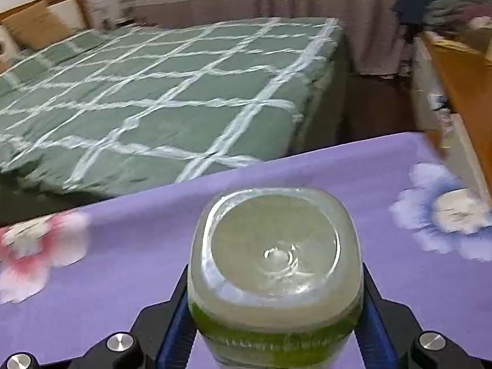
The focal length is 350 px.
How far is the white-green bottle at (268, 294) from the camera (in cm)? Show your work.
Real size ≈ 4.6 cm
Edge pixels: (188, 294), (361, 294)
Size in pixels = 361 − 188 = 173 px
Depth = focal length × real size ÷ size in pixels = 350 × 4.6 ÷ 173 = 9.3 cm
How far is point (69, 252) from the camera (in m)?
0.308
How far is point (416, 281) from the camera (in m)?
0.274
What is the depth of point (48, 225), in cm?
31.8
